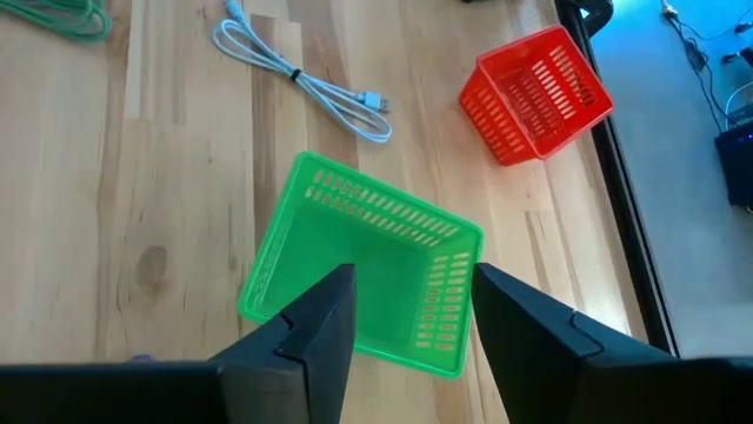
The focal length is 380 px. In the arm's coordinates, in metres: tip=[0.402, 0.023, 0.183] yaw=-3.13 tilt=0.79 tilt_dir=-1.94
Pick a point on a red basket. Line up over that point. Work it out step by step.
Red basket: at (534, 98)
Going straight down, the gripper lands at: (305, 325)
Error right in the image ≈ 0.250 m
Error up in the image ≈ 0.264 m
Image right, in the arm's axes = (cos(yaw), sin(yaw)) = (cos(-3.13), sin(-3.13)) = (-1.000, -0.012)
Image up, in the arm's axes = (-sin(yaw), cos(yaw)) = (0.012, -1.000)
Move = error right × image right + error up × image up = 0.250 × (-1.000, -0.012) + 0.264 × (0.012, -1.000) = (-0.247, -0.267) m
Goal = tip + move = (0.402, 0.023) + (-0.247, -0.267) = (0.155, -0.244) m
Length of the move = √((-0.247)² + (-0.267)²) = 0.364 m
Lined up before moving (within 0.02 m)? 0.364 ≥ 0.02, so no
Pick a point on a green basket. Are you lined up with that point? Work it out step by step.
Green basket: at (346, 222)
Going straight down, the gripper lands at: (305, 325)
Error right in the image ≈ 0.027 m
Error up in the image ≈ 0.081 m
Image right, in the arm's axes = (cos(yaw), sin(yaw)) = (cos(-3.13), sin(-3.13)) = (-1.000, -0.012)
Image up, in the arm's axes = (-sin(yaw), cos(yaw)) = (0.012, -1.000)
Move = error right × image right + error up × image up = 0.027 × (-1.000, -0.012) + 0.081 × (0.012, -1.000) = (-0.026, -0.081) m
Goal = tip + move = (0.402, 0.023) + (-0.026, -0.081) = (0.376, -0.058) m
Length of the move = √((-0.026)² + (-0.081)²) = 0.085 m
Lined up (within 0.02 m)? 0.085 ≥ 0.02, so no
